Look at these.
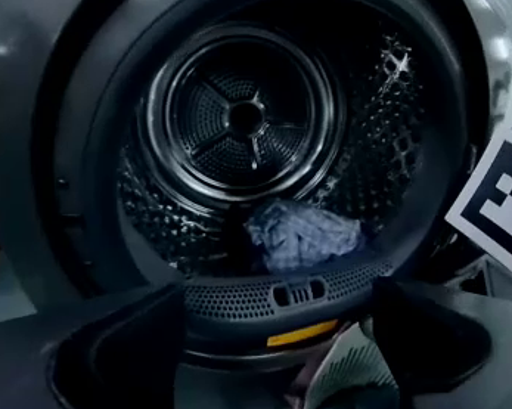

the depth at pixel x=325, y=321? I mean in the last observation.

I'd say 0.282 m.

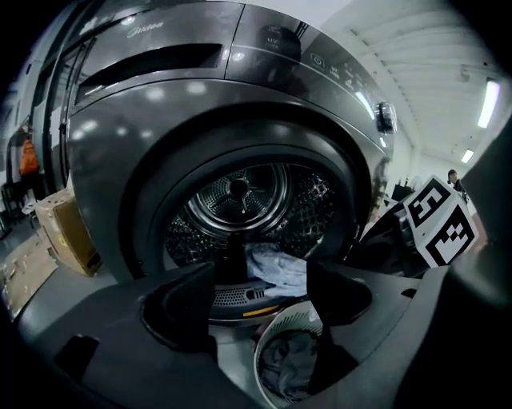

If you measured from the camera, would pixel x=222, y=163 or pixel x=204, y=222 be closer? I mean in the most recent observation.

Pixel x=222, y=163 is nearer.

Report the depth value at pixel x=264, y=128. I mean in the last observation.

Pixel x=264, y=128 sits about 0.102 m away.

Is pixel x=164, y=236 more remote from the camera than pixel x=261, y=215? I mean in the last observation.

No.

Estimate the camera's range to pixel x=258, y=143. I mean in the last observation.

Roughly 0.108 m from the viewpoint.

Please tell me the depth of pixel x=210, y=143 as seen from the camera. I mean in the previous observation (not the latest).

I'd estimate 0.595 m.

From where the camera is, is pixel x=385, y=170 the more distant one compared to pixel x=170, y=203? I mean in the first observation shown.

No.

